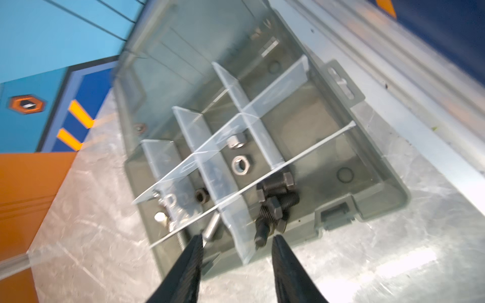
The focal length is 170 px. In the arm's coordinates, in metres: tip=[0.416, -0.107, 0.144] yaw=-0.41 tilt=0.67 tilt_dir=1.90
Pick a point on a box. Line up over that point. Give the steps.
Box: at (380, 183)
Where the gripper would land: (281, 195)
Gap right in the picture ≈ 0.091 m
Gap up in the picture ≈ 0.018 m
Picture right, in the arm's axes = (cos(yaw), sin(yaw)) = (cos(-0.41), sin(-0.41)) = (0.917, -0.399)
Picture up, in the arm's axes = (-sin(yaw), cos(yaw)) = (0.399, 0.917)
Move = gap right · picture right + gap up · picture up = 0.091 · (0.917, -0.399) + 0.018 · (0.399, 0.917) = (0.091, -0.020) m
Target = tip + move = (0.416, -0.107) + (0.091, -0.020) = (0.507, -0.127) m
Length of the move = √(0.091² + (-0.020)²) = 0.093 m
Lined up before the move (within 0.02 m)? 0.093 ≥ 0.02, so no
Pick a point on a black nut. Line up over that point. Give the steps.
Black nut: at (201, 196)
Where the gripper would land: (281, 195)
Gap right in the picture ≈ -0.123 m
Gap up in the picture ≈ -0.018 m
Picture right, in the arm's axes = (cos(yaw), sin(yaw)) = (cos(-0.41), sin(-0.41)) = (0.917, -0.399)
Picture up, in the arm's axes = (-sin(yaw), cos(yaw)) = (0.399, 0.917)
Move = gap right · picture right + gap up · picture up = -0.123 · (0.917, -0.399) + (-0.018) · (0.399, 0.917) = (-0.120, 0.033) m
Target = tip + move = (0.416, -0.107) + (-0.120, 0.033) = (0.296, -0.074) m
Length of the move = √((-0.120)² + 0.033²) = 0.124 m
Lined up before the move (within 0.02 m)? 0.124 ≥ 0.02, so no
